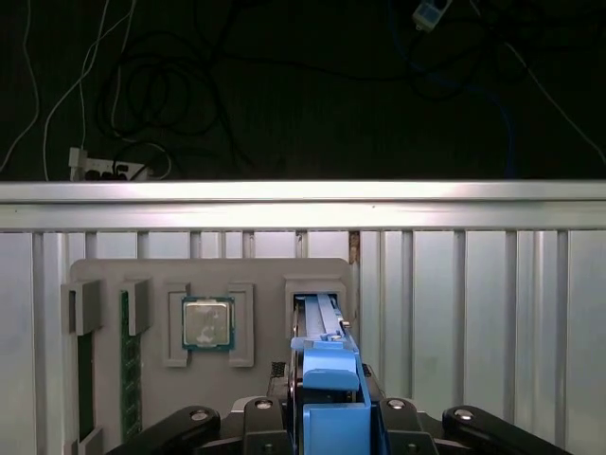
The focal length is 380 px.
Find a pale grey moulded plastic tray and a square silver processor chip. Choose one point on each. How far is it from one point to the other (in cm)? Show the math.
Pale grey moulded plastic tray: pixel (257, 279), depth ~ 27.3 cm
Square silver processor chip: pixel (206, 325), depth ~ 26.2 cm
Gap in the image plane ~ 4.6 cm
Depth gap = 27.3 - 26.2 = 1.1 cm
Total distance = sqrt(gap in the image plane**2 + depth gap**2) = sqrt(4.6**2 + 1.1**2) = 4.7 cm
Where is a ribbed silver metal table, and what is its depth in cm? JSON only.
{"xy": [473, 314], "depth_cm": 28.5}
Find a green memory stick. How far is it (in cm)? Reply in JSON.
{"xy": [129, 364], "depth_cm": 25.7}
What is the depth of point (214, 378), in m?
0.27
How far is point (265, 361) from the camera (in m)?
0.27
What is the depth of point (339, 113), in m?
1.10
